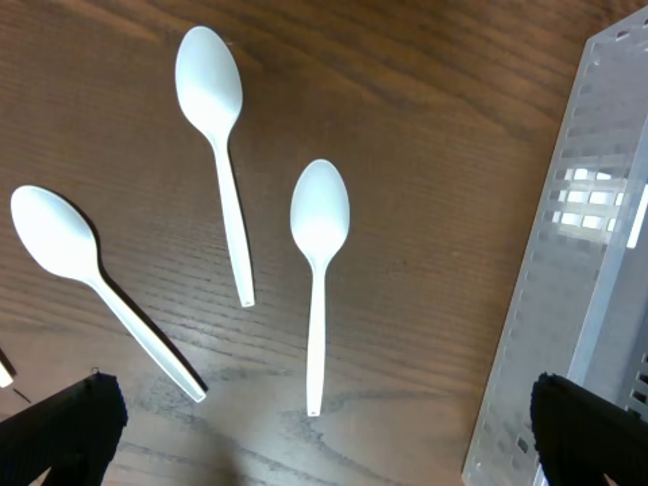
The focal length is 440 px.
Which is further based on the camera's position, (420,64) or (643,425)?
(420,64)

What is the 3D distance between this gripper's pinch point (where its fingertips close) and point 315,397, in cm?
21.3

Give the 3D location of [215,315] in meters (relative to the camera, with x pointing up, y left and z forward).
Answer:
(-0.046, 0.069, 0.280)

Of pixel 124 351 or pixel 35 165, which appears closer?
pixel 35 165

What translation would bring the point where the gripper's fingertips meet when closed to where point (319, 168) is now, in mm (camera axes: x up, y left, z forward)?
(81, 2, 179)

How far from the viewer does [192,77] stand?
0.839ft

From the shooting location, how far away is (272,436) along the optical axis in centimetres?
29.6

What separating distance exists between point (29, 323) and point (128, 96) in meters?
0.15

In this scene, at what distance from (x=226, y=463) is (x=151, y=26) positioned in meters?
0.28

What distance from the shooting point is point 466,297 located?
0.984ft

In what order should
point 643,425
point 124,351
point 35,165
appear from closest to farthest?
point 643,425
point 35,165
point 124,351

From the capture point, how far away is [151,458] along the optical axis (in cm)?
28.8

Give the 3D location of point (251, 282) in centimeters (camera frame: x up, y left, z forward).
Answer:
(-2.5, 4.6, 27.8)

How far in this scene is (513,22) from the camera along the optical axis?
27.7 centimetres

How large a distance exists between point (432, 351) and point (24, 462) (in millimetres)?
268

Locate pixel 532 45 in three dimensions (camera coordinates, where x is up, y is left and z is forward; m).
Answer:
(0.127, -0.134, 0.281)

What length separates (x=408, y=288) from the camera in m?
0.29

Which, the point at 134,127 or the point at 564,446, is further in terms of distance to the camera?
the point at 134,127

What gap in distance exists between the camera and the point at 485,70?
280 millimetres

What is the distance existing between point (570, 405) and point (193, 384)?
0.813 ft

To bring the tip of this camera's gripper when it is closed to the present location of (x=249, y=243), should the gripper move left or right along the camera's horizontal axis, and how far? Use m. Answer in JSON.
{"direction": "left", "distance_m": 0.046}

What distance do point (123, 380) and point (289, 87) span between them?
0.695 ft

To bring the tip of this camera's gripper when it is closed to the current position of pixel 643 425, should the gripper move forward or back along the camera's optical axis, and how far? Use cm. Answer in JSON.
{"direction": "back", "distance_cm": 2.6}

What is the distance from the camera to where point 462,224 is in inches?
11.50

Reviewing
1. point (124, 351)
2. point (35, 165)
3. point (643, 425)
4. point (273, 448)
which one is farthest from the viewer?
point (273, 448)

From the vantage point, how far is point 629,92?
23.1 cm

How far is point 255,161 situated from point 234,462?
0.20m
